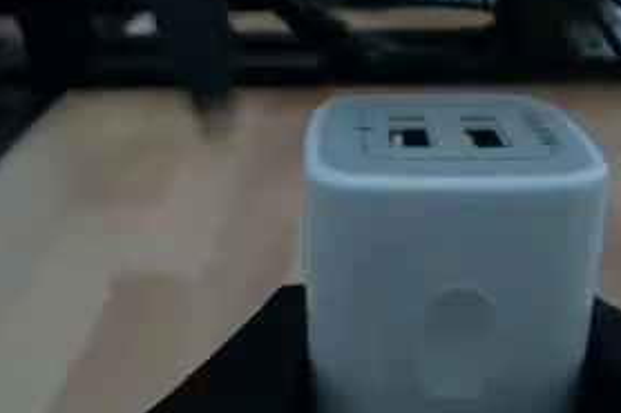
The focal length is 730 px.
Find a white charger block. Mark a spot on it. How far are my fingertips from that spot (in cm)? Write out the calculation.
Where the fingertips would meet: pixel (427, 314), depth ≈ 10.9 cm
White charger block: pixel (459, 179), depth ≈ 7.3 cm
Forward = object depth - fingertip depth = 7.3 - 10.9 = -3.6 cm
Right of the fingertips ≈ 0.0 cm
Down from the fingertips ≈ -2.0 cm
Total distance = sqrt(forward^2 + right^2 + down^2) = sqrt((-3.6)^2 + 0.0^2 + (-2.0)^2) = 4.1 cm
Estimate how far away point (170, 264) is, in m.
0.374
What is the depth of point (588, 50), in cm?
55.8
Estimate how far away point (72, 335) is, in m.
0.329
